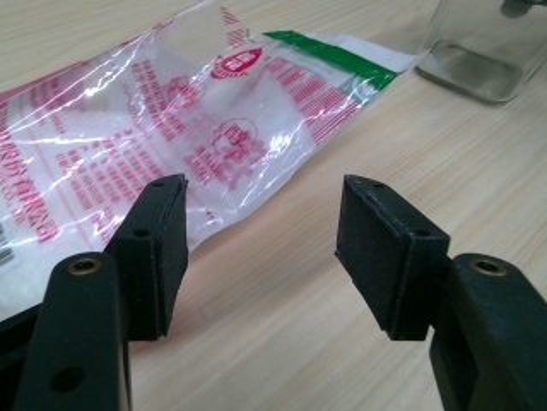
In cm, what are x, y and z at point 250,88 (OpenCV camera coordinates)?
(-1.1, -5.5, 17.4)

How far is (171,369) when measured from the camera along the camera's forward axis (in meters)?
0.14

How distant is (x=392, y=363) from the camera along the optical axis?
153 mm

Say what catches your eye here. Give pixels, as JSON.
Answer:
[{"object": "jar", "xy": [489, 52]}]

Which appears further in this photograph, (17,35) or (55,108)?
(17,35)

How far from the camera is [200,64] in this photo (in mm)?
188

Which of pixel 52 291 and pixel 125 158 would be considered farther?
pixel 125 158

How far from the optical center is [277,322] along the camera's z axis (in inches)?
6.16

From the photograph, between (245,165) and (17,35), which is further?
(17,35)

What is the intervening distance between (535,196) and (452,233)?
63mm

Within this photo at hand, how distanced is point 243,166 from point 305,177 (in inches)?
2.40

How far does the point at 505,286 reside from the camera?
7.1 cm

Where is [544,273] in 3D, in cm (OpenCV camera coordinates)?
(12.9, 3.2, 18.9)

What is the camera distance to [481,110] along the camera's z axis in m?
0.26

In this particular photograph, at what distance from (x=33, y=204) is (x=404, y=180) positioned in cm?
18.4

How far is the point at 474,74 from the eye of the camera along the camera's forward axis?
0.893 feet

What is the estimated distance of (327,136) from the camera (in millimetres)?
152
